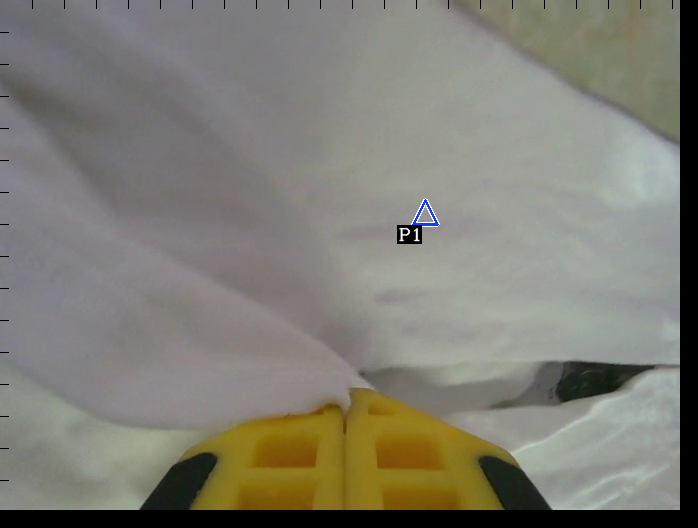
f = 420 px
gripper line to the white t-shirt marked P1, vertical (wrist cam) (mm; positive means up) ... +6
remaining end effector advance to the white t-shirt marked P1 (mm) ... 84
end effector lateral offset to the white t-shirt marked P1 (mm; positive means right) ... +31
